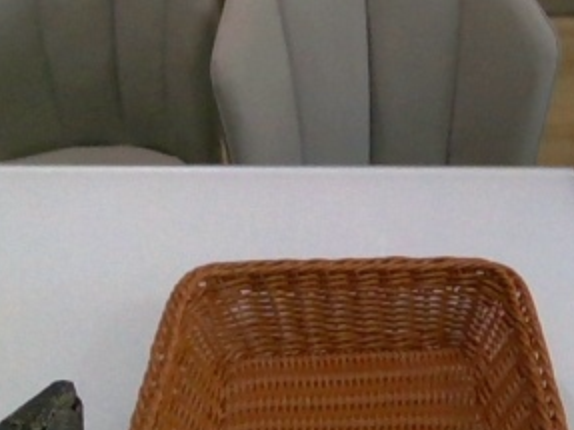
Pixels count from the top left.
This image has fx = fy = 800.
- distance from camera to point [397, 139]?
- Roughly 113.9 cm.
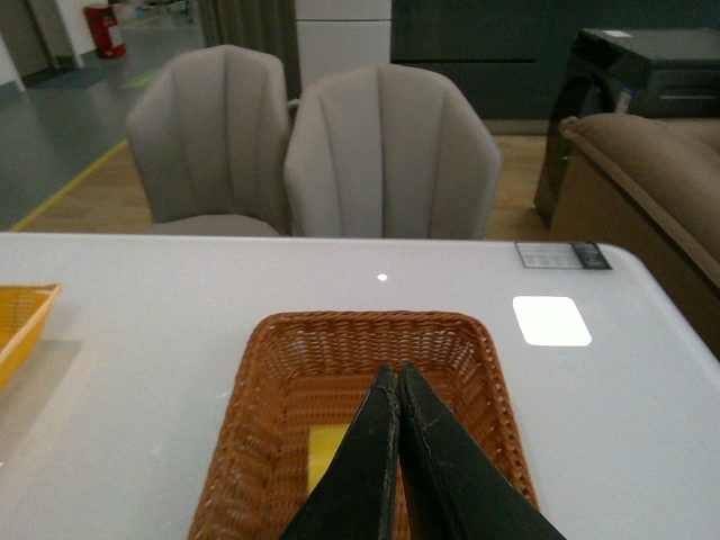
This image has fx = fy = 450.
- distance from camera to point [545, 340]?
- Roughly 55.3 cm.
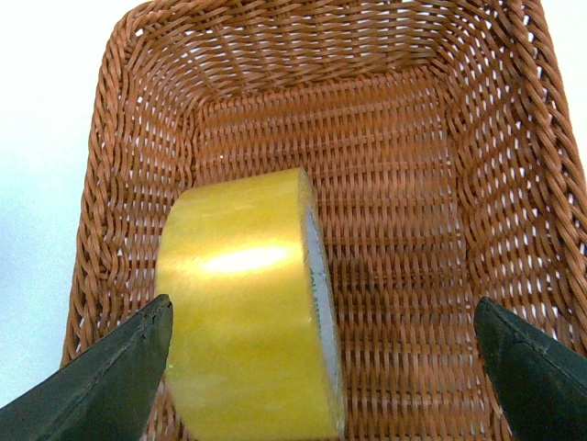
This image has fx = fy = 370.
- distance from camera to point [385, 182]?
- Roughly 22.8 cm.
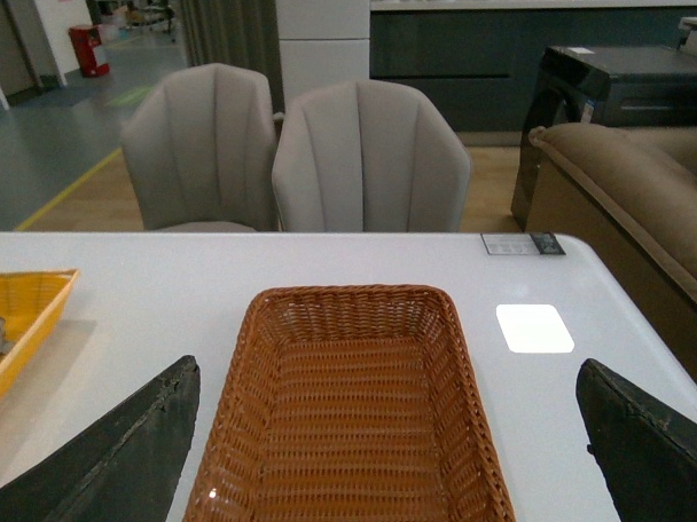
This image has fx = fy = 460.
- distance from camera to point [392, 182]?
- Roughly 110.7 cm.
